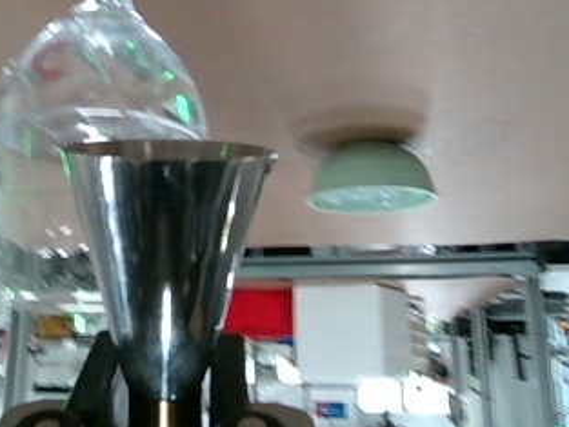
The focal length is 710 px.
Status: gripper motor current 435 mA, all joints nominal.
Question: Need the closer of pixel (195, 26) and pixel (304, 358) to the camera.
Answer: pixel (195, 26)

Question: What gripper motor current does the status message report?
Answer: The reported gripper motor current is 435 mA.

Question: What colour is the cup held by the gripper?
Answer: Silver

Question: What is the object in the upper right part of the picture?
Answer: A bowl

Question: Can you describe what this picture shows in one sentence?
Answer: A shiny metal cup is held in a black gripper, with a clear rounded vessel and a pale green bowl on a beige tabletop that appears upside down, and a cluttered room in the background.

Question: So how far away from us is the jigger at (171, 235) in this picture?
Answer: 119 mm

